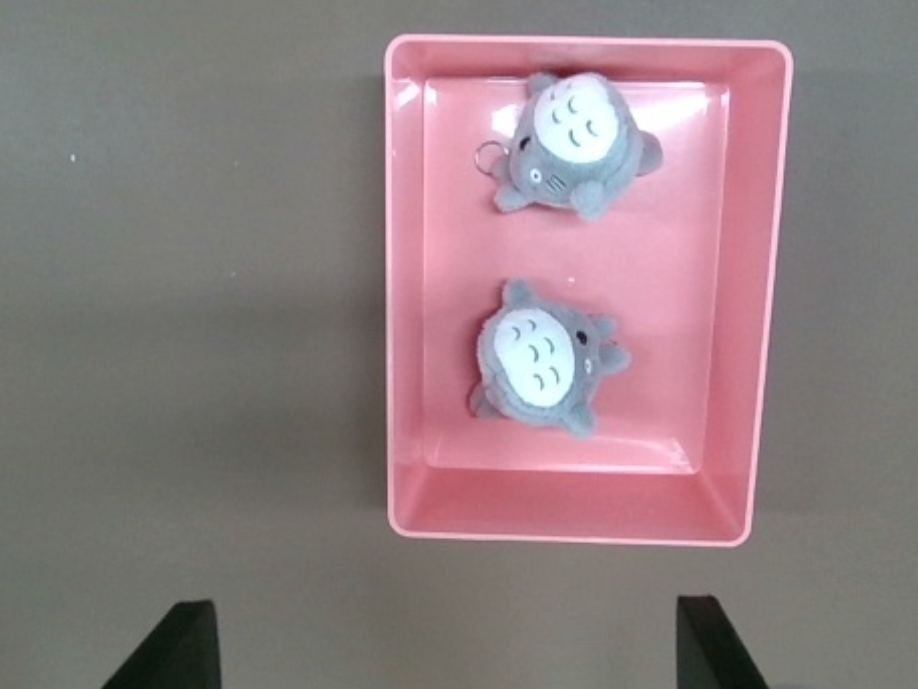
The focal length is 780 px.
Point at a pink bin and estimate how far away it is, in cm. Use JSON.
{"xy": [766, 286], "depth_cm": 48.9}
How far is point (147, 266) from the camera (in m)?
0.59
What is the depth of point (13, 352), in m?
0.61
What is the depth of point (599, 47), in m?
0.47
